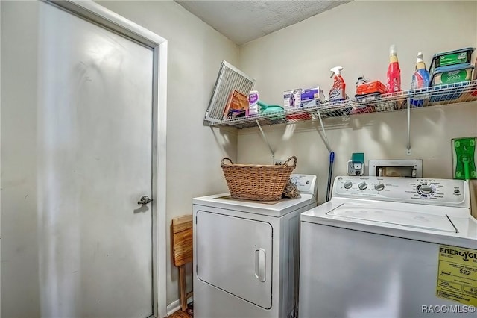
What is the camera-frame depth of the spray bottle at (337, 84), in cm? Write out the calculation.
Edges: (337, 66), (337, 100)
Physical size across the view ≈ 24.3 cm
Size in the image = 100 - 66 = 34 px
Focal length ≈ 220 px
Distance = focal length × physical size / size in the image = 220 × 24.3 / 34 = 157.2 cm
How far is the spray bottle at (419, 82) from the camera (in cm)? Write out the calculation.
Edges: (421, 52), (415, 106)
Physical size across the view ≈ 31.7 cm
Size in the image = √((421 - 415)² + (106 - 52)²) = 54 px
Distance = focal length × physical size / size in the image = 220 × 31.7 / 54 = 129.1 cm
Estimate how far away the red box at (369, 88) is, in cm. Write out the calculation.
Edges: (356, 89), (385, 86)
Physical size across the view ≈ 18.2 cm
Size in the image = √((385 - 356)² + (89 - 86)²) = 29 px
Distance = focal length × physical size / size in the image = 220 × 18.2 / 29 = 138.1 cm
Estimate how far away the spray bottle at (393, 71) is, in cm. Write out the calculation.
Edges: (393, 44), (393, 92)
Physical size across the view ≈ 29.8 cm
Size in the image = 92 - 44 = 48 px
Distance = focal length × physical size / size in the image = 220 × 29.8 / 48 = 136.6 cm
